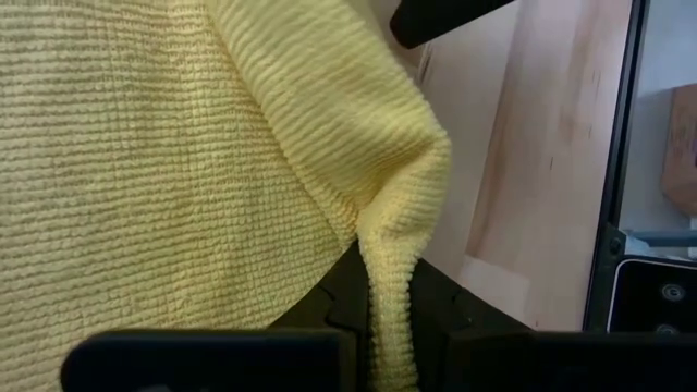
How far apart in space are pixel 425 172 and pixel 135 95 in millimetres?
79

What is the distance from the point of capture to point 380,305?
0.259ft

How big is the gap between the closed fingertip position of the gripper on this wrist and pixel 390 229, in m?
0.02

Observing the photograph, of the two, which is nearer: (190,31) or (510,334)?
(510,334)

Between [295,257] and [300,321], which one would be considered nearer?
[300,321]

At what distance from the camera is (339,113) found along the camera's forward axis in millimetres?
101

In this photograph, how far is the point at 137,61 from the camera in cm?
9.3

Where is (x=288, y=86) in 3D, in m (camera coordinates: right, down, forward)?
(-0.018, -0.032, 0.100)

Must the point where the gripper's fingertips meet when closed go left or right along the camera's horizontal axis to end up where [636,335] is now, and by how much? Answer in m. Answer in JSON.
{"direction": "right", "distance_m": 0.020}

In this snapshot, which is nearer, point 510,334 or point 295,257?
point 510,334

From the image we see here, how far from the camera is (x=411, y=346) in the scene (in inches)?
3.05

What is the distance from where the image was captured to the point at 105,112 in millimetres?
88

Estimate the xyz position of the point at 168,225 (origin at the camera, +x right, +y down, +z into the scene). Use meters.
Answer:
(-0.048, 0.007, 0.092)

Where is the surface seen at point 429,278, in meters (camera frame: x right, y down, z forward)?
(0.018, 0.018, 0.080)

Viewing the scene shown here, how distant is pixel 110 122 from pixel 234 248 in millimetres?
45

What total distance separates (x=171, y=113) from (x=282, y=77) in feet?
0.10

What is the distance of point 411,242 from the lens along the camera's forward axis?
9.0 centimetres

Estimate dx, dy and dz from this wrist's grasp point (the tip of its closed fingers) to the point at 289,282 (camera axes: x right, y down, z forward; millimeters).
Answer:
(-28, 5, -8)

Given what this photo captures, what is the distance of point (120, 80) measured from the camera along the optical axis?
9.1 cm

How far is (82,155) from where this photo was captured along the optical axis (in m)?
0.09

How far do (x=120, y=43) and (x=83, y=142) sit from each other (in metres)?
0.03

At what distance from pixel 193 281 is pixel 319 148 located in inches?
1.97

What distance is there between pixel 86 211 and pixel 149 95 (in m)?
0.03

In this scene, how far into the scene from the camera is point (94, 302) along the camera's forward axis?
8.5 cm
